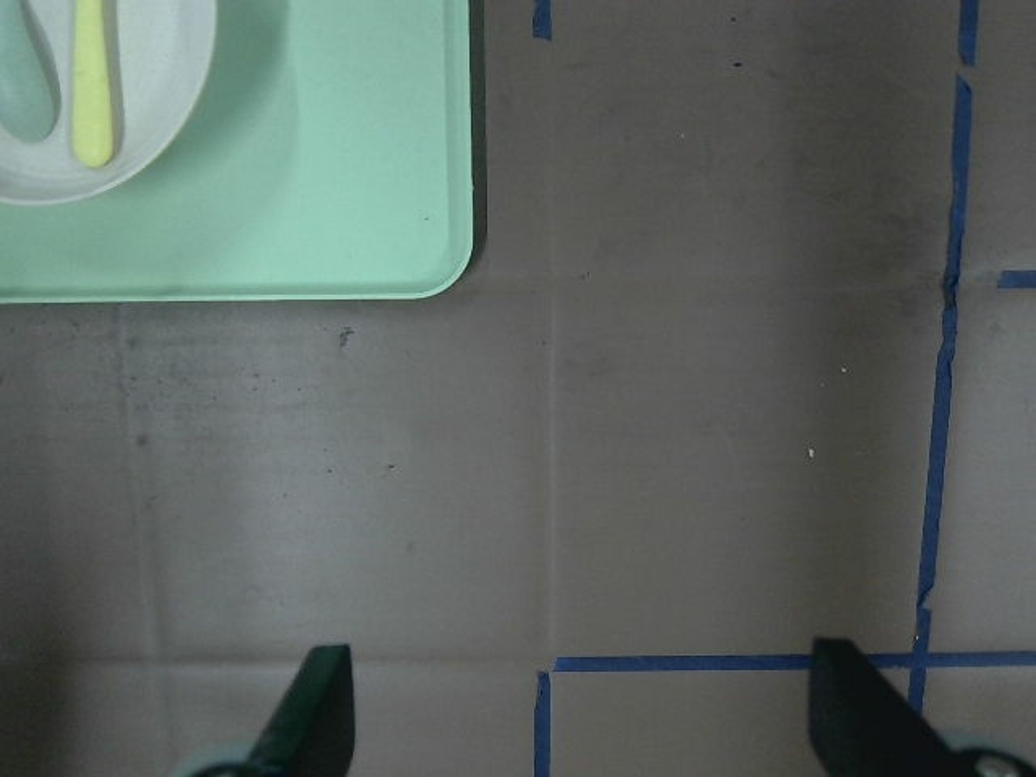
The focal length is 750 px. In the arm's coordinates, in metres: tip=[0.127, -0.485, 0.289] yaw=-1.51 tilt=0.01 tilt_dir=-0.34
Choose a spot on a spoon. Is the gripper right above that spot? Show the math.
Spoon: pixel (26, 68)
Spot straight below the gripper: (543, 444)
Offset right in the picture: about -0.278 m
Offset up in the picture: about 0.218 m
Picture right, in the arm's axes = (cos(yaw), sin(yaw)) = (cos(-1.51), sin(-1.51)) = (0.061, -0.998)
Picture up, in the arm's axes = (-sin(yaw), cos(yaw)) = (0.998, 0.061)
Move = offset right * picture right + offset up * picture up = -0.278 * (0.061, -0.998) + 0.218 * (0.998, 0.061) = (0.201, 0.291) m
Target = tip + move = (0.127, -0.485) + (0.201, 0.291) = (0.328, -0.194) m
Length of the move = sqrt(0.201^2 + 0.291^2) = 0.354 m
Lined up (within 0.02 m)? 0.354 >= 0.02, so no
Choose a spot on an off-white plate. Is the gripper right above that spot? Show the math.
Off-white plate: pixel (167, 36)
Spot straight below the gripper: (543, 444)
Offset right in the picture: about -0.198 m
Offset up in the picture: about 0.232 m
Picture right, in the arm's axes = (cos(yaw), sin(yaw)) = (cos(-1.51), sin(-1.51)) = (0.061, -0.998)
Picture up, in the arm's axes = (-sin(yaw), cos(yaw)) = (0.998, 0.061)
Move = offset right * picture right + offset up * picture up = -0.198 * (0.061, -0.998) + 0.232 * (0.998, 0.061) = (0.219, 0.212) m
Target = tip + move = (0.127, -0.485) + (0.219, 0.212) = (0.346, -0.273) m
Length of the move = sqrt(0.219^2 + 0.212^2) = 0.305 m
Lined up (within 0.02 m)? 0.305 >= 0.02, so no
